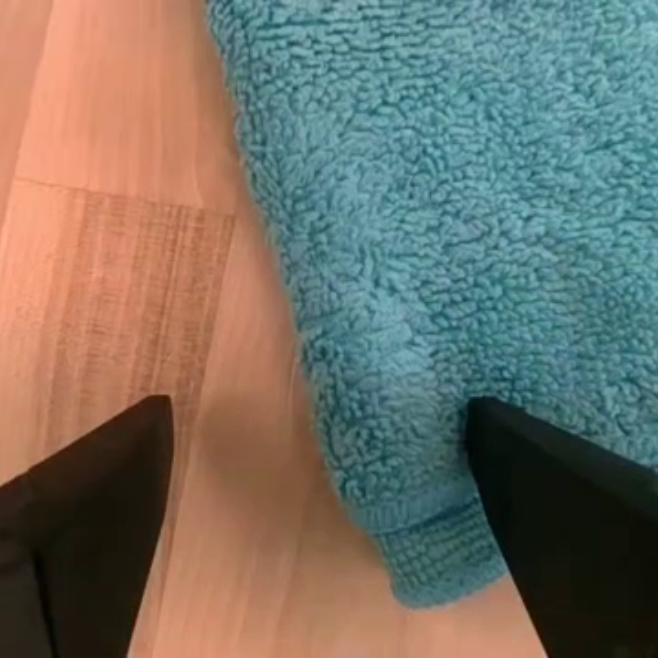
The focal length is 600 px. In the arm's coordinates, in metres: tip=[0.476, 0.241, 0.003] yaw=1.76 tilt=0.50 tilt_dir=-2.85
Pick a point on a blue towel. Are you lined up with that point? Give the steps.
Blue towel: at (556, 172)
Where the gripper would land: (339, 430)
Offset right in the image: about 0.043 m
Offset up in the image: about 0.050 m
Image right, in the arm's axes = (cos(yaw), sin(yaw)) = (cos(1.76), sin(1.76)) = (-0.188, 0.982)
Image up, in the arm's axes = (-sin(yaw), cos(yaw)) = (-0.982, -0.188)
Move = offset right * image right + offset up * image up = 0.043 * (-0.188, 0.982) + 0.050 * (-0.982, -0.188) = (-0.057, 0.033) m
Target = tip + move = (0.476, 0.241) + (-0.057, 0.033) = (0.419, 0.274) m
Distance to move = sqrt((-0.057)^2 + 0.033^2) = 0.066 m
Lined up (within 0.02 m)? 0.066 >= 0.02, so no
